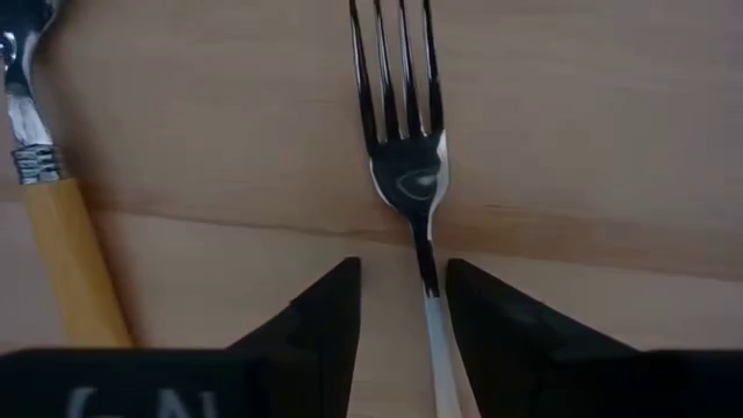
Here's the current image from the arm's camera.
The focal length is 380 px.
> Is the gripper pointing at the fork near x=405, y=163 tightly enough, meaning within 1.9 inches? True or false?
true
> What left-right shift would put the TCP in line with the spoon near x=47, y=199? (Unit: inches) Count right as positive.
-3.7
